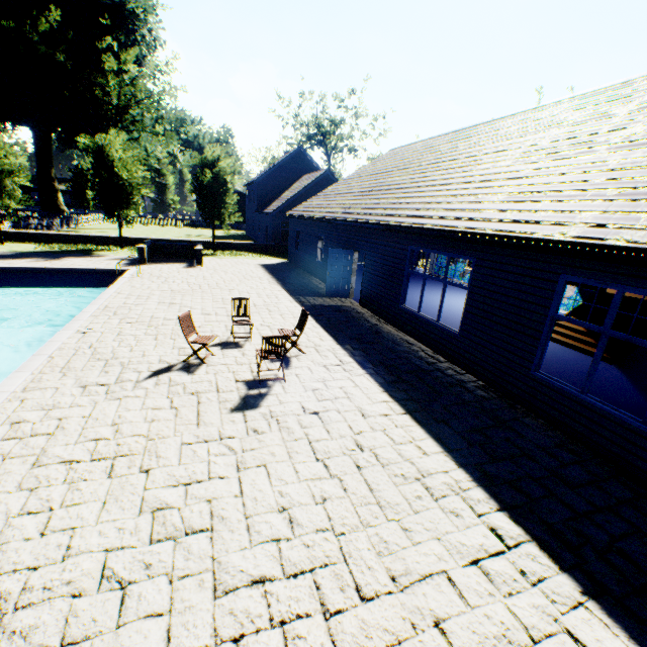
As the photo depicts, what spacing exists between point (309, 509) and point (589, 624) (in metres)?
2.97

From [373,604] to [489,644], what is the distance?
105cm

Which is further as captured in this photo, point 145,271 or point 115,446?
point 145,271

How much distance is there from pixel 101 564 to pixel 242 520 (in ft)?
4.64

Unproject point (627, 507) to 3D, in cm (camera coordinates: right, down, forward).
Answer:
(426, 258, 453)

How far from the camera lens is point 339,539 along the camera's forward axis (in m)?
3.75

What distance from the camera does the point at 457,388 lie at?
24.6 feet

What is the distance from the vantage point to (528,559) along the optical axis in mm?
3699

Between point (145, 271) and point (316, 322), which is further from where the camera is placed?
point (145, 271)

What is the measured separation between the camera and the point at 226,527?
12.4 feet

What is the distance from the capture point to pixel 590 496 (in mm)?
4672

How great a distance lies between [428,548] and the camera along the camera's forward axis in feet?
12.2

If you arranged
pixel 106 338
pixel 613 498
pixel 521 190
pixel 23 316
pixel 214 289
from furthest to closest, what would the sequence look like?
pixel 23 316, pixel 214 289, pixel 106 338, pixel 521 190, pixel 613 498

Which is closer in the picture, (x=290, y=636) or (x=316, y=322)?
(x=290, y=636)

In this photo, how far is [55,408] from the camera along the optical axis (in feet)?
18.4

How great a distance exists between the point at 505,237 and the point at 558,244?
3.72 ft

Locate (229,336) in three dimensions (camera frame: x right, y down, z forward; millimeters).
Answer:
(-2735, 370, 9461)

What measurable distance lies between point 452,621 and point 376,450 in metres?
2.35

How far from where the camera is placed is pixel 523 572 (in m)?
3.55

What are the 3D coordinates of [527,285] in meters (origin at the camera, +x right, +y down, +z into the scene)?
(4.22, -0.79, 6.71)

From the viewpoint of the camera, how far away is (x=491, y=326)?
7.57 metres

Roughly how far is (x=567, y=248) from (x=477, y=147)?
27.3 ft

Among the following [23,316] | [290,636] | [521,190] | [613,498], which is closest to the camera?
[290,636]
